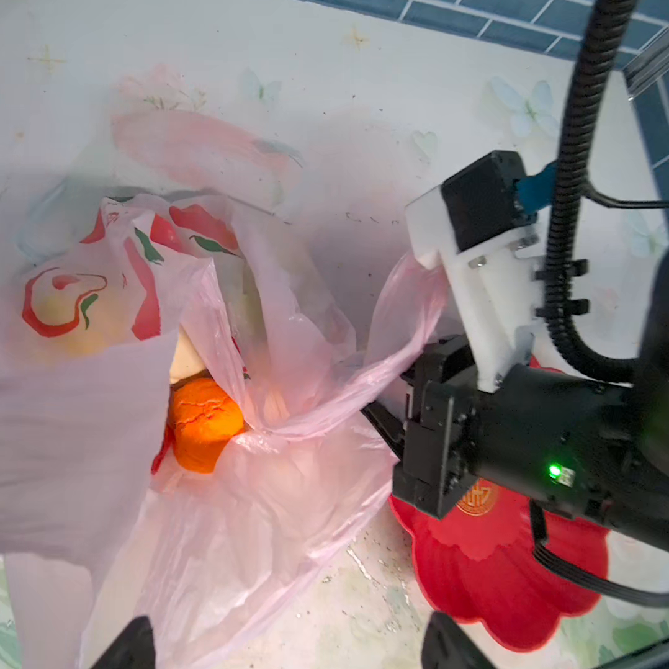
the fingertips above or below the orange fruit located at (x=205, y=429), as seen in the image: Below
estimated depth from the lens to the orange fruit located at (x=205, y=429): 30.1 cm
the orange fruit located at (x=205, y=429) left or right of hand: Left
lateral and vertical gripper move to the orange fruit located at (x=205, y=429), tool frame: 5.7 cm left, then 7.1 cm down
